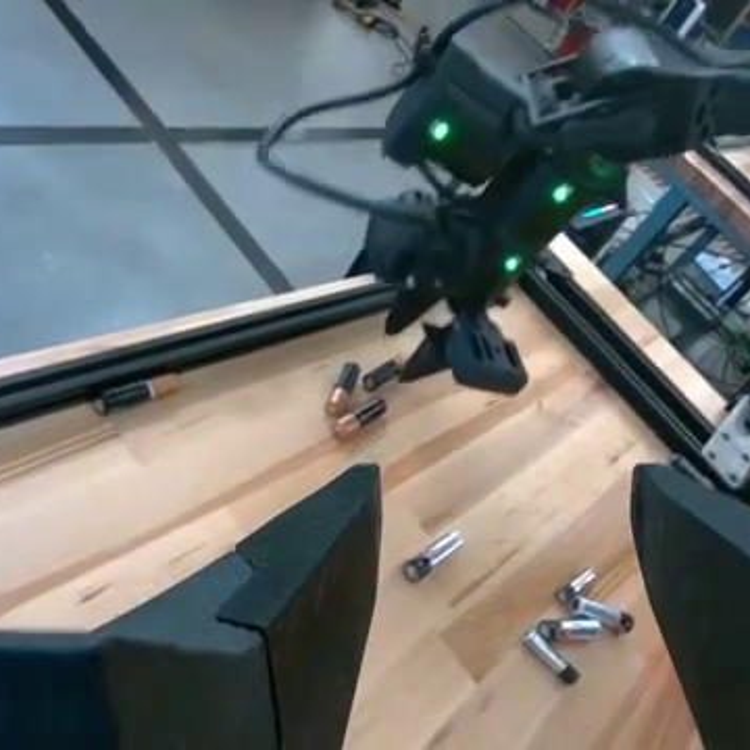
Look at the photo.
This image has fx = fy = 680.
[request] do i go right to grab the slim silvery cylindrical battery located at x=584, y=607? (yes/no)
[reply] yes
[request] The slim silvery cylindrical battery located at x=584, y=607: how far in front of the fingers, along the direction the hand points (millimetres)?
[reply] about 311 mm
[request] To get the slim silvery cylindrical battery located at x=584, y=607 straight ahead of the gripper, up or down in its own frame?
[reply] down
